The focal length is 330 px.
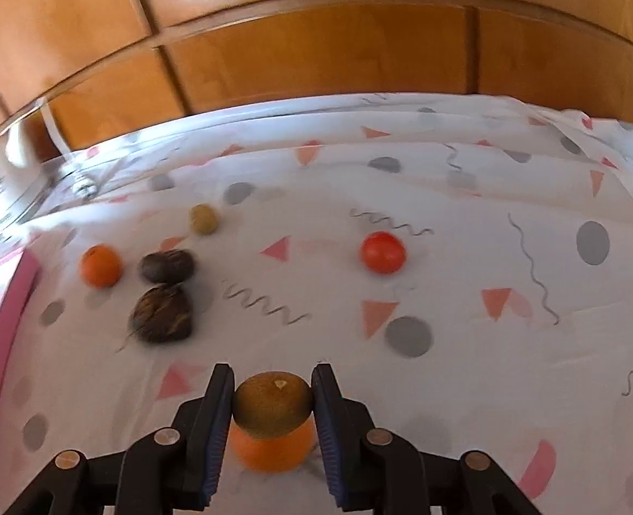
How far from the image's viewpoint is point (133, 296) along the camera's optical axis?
241 mm

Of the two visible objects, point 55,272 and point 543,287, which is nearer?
point 543,287

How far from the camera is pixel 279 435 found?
104mm

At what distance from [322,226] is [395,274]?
0.073 m

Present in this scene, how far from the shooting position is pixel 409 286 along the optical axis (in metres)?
0.218

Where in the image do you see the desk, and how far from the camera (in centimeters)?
(468, 243), 23.5 centimeters

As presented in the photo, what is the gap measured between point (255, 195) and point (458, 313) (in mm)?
201

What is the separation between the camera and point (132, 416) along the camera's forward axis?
170 millimetres

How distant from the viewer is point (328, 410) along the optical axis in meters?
0.089

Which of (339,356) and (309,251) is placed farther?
(309,251)

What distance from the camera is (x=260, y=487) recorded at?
0.459 feet

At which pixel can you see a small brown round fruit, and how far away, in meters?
[273, 404], 0.101 meters

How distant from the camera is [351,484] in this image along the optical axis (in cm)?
6.3

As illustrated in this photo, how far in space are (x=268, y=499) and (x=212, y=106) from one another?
17.71 inches

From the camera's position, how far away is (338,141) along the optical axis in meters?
0.352

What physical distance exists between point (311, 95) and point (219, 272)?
0.897 feet

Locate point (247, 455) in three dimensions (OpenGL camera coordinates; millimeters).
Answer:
(-30, -91, -132)

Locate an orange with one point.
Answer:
[273,451]

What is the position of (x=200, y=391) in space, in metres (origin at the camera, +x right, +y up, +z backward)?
(-0.070, -0.081, -0.182)
